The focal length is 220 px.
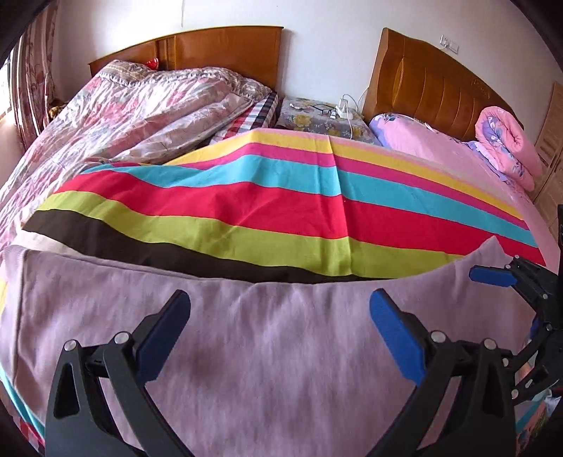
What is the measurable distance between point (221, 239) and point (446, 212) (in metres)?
0.34

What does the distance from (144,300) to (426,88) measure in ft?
5.29

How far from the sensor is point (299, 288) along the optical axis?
160 mm

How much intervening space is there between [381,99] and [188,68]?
1.26 meters

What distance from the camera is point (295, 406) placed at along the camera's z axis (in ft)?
0.34

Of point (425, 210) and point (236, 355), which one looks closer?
point (236, 355)

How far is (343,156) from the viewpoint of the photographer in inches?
13.08

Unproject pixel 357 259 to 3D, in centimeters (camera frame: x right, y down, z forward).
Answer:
(7.4, 2.7, 19.9)

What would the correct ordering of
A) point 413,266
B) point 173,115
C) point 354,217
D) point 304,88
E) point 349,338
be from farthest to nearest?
point 304,88 > point 173,115 > point 354,217 > point 413,266 > point 349,338

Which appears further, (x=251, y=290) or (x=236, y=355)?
(x=251, y=290)

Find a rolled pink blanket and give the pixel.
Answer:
(503, 147)

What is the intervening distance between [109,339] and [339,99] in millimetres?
1578

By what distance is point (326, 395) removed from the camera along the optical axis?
11.0 centimetres

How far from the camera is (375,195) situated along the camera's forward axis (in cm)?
27.4

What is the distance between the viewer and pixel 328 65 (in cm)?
106.2

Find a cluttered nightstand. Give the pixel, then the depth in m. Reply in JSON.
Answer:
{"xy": [320, 112], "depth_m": 1.064}

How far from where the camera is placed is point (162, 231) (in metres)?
0.19

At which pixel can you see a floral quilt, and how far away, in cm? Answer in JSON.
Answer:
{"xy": [123, 116], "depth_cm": 77.1}

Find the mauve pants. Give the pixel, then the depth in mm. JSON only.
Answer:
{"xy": [282, 352], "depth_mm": 130}

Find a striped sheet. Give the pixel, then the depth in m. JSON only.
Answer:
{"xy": [282, 211], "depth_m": 0.234}

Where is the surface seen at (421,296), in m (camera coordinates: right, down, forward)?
(0.125, 0.058, 0.158)

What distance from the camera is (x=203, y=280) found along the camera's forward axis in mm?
153
